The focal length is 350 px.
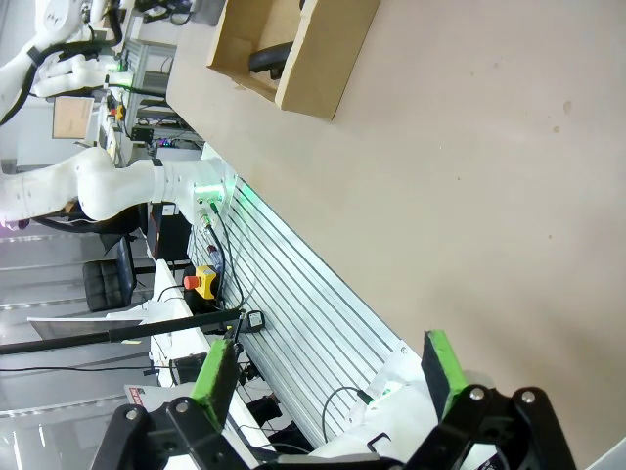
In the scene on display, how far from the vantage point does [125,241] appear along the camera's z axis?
2.657 meters

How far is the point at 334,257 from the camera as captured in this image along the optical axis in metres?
0.452

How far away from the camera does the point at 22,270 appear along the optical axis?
123.95 inches

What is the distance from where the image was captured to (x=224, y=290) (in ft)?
3.190

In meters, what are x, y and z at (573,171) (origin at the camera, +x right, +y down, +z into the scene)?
(0.211, -0.057, 0.228)

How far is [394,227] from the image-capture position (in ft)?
1.231

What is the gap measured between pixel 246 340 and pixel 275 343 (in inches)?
5.36

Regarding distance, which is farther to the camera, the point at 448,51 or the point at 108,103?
the point at 108,103

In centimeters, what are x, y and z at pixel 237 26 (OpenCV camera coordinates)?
(-12.4, -35.2, 49.6)

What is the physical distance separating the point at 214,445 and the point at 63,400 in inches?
139.64

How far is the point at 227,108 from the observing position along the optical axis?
639 mm

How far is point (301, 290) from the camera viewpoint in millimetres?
721

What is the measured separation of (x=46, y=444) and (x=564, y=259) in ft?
11.542

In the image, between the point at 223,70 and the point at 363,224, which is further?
the point at 223,70

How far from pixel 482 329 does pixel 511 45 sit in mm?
267

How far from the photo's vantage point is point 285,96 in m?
0.371

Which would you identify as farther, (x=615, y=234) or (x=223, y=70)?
(x=223, y=70)

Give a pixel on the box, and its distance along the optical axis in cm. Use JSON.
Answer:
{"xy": [318, 54], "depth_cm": 35.8}
